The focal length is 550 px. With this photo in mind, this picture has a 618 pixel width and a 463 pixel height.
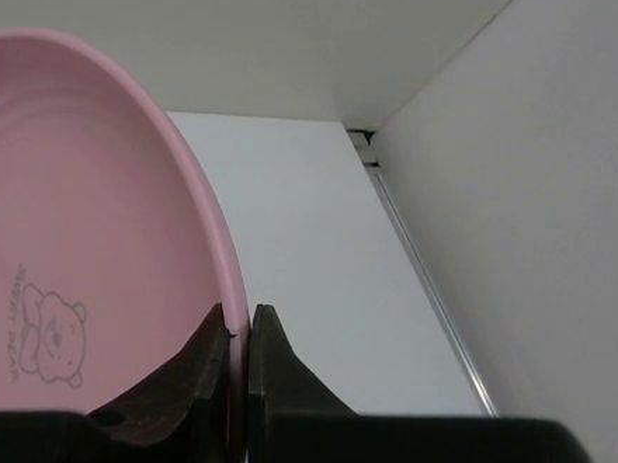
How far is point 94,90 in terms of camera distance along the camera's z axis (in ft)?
0.52

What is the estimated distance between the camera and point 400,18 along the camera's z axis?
24.03 inches

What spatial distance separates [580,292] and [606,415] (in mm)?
132

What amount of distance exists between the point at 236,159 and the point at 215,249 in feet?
1.65

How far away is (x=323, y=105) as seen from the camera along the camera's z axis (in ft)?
2.33

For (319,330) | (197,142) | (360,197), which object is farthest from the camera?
(360,197)

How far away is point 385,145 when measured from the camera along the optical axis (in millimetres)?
808

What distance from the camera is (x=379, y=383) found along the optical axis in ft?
1.85

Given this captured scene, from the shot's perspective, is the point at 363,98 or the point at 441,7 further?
the point at 363,98

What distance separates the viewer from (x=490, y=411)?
0.65 meters

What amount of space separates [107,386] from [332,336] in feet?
1.33

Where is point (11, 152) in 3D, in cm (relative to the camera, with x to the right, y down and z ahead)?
(-10.3, -2.8, 18.5)

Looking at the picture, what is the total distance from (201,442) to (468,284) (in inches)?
27.12

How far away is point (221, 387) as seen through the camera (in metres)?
0.09

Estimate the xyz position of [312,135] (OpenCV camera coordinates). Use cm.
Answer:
(0.3, -12.3, 71.2)

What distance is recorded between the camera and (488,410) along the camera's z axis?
638mm

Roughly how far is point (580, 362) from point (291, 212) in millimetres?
356

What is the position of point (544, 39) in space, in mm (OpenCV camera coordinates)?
(258, -211, 631)

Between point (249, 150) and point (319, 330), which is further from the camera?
point (249, 150)

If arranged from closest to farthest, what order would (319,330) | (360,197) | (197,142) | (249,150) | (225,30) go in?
(225,30) → (319,330) → (197,142) → (249,150) → (360,197)

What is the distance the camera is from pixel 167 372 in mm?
92

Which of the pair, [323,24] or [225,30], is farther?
[323,24]

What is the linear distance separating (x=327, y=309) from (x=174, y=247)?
0.43 m
